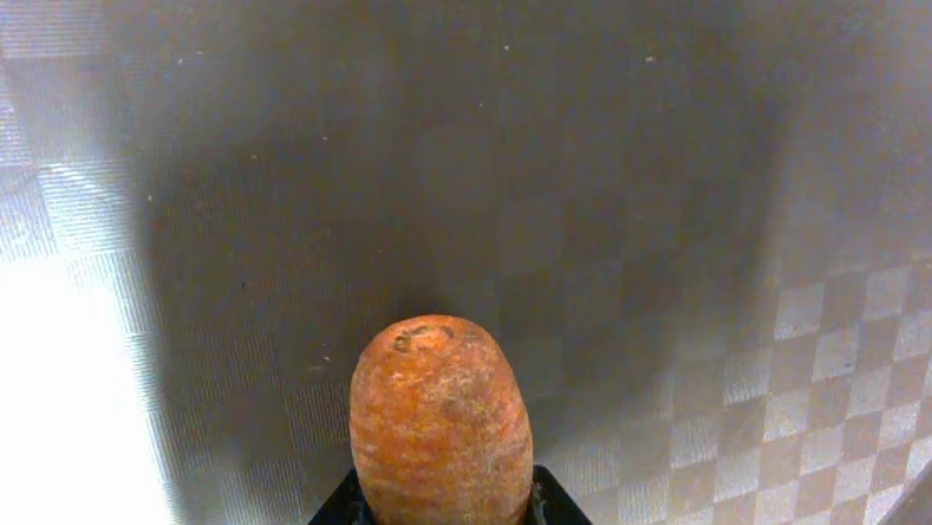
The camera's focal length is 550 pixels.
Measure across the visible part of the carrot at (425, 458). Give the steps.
True span ≈ 2.6 cm
Edge pixels: (354, 460), (532, 457)
Apparent span = √((532 - 354)² + (460 - 457)²) = 178 px
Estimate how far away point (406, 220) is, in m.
0.087
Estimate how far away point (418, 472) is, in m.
0.073
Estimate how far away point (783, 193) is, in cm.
10.8
